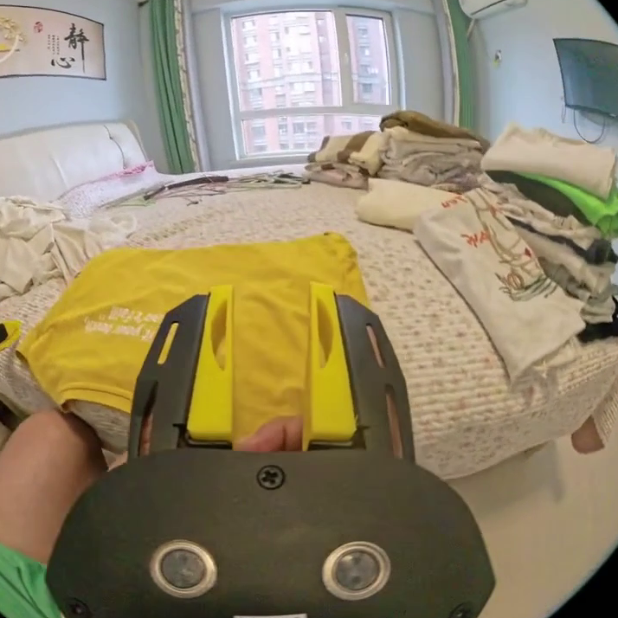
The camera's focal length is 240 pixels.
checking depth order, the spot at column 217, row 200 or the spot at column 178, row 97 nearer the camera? The spot at column 217, row 200
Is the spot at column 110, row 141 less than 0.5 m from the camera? Nope
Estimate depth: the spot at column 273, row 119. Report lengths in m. Approx. 2.23 m
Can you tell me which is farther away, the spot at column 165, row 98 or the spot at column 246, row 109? The spot at column 246, row 109
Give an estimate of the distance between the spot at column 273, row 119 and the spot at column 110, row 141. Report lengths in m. Approx. 1.79 m
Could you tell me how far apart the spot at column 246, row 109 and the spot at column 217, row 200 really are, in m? Approx. 2.17 m
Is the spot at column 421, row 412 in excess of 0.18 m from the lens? Yep
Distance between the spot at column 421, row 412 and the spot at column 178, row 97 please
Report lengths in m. Approx. 3.02 m
